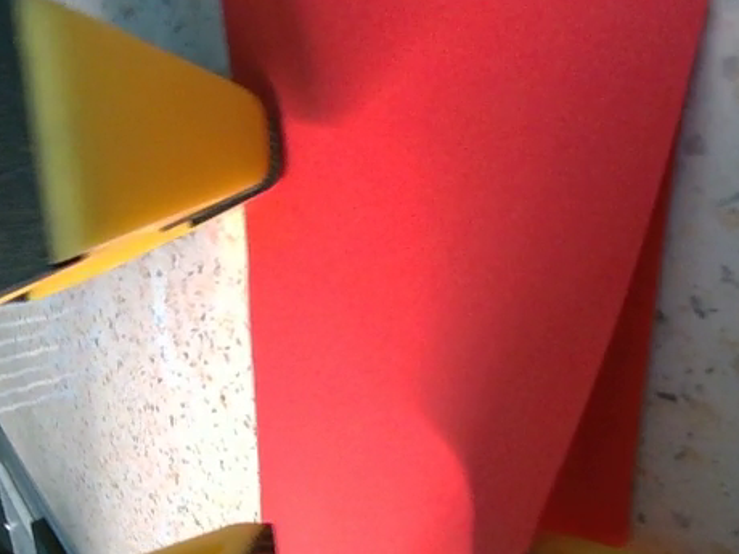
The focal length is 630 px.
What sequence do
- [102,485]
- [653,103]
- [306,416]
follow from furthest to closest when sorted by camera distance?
[102,485]
[306,416]
[653,103]

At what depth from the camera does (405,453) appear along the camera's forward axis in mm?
115

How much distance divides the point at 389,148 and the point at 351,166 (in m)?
0.01

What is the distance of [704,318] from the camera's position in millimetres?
72

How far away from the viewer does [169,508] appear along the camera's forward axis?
23.7 cm

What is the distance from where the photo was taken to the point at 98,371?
0.27 meters

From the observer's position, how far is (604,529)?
8.5 centimetres

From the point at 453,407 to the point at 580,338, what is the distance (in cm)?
2.8

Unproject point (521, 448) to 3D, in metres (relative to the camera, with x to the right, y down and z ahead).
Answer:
(0.023, 0.026, 0.093)

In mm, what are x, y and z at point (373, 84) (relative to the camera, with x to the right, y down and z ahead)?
(1, -31, 105)

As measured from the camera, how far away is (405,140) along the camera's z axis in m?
0.10

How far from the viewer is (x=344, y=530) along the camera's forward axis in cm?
13.7

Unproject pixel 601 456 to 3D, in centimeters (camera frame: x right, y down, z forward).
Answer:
(3.2, 2.5, 8.4)

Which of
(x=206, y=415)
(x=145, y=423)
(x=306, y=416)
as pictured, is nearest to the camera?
(x=306, y=416)

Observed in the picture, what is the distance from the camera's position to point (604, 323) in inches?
3.14

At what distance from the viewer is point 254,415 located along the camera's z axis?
165mm

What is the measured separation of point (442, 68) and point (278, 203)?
2.05 inches

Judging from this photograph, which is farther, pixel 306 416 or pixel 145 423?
pixel 145 423

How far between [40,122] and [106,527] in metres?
0.30

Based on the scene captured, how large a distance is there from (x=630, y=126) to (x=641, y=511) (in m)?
0.05

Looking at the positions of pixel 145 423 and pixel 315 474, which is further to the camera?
pixel 145 423

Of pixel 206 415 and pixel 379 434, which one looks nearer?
pixel 379 434

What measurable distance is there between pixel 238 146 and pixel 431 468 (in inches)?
2.55
